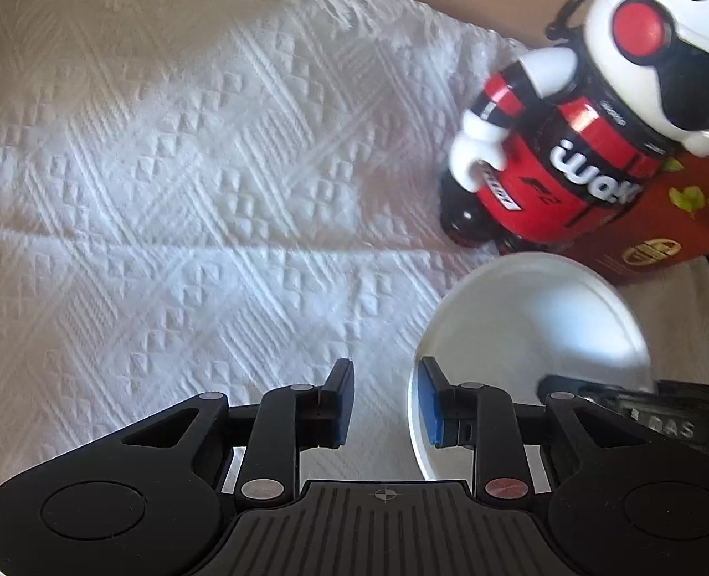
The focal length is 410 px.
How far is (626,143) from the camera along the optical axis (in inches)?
5.89

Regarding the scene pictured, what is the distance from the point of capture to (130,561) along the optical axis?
0.141ft

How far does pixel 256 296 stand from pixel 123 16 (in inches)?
7.49

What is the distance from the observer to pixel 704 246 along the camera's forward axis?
0.200m

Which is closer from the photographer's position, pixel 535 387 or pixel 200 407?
pixel 200 407

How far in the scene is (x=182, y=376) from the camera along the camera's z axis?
0.688ft

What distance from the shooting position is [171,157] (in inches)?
7.86

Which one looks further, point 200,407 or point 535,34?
point 535,34

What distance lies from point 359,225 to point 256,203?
6.5 centimetres

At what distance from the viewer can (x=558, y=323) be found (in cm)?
16.5

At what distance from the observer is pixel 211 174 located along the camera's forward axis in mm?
208

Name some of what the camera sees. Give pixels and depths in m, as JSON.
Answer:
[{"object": "white woven cloth", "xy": [162, 180], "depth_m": 0.201}, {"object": "white bowl", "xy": [527, 330], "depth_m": 0.167}]

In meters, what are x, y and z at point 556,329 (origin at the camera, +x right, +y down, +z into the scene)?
(0.088, 0.019, 0.166)

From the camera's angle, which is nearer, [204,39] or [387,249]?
[204,39]

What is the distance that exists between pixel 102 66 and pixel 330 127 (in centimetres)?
14.5

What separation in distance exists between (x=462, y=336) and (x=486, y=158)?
0.287 feet

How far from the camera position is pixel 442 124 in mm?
262

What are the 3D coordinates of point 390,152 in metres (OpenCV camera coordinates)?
(0.022, -0.086, 0.252)
